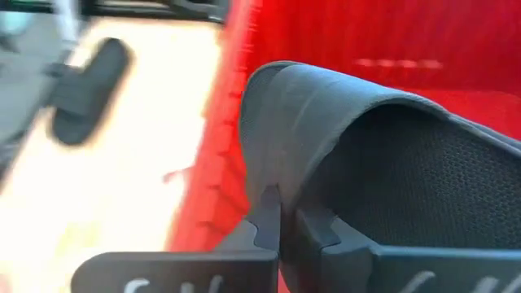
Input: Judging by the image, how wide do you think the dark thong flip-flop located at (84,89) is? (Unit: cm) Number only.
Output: 8.9
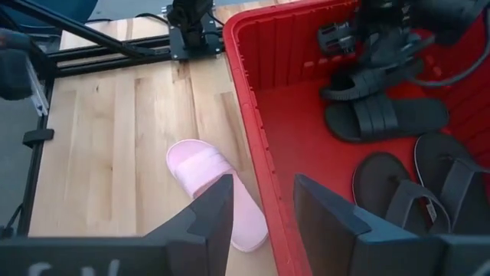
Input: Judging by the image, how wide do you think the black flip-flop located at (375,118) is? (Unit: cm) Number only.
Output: 9.0
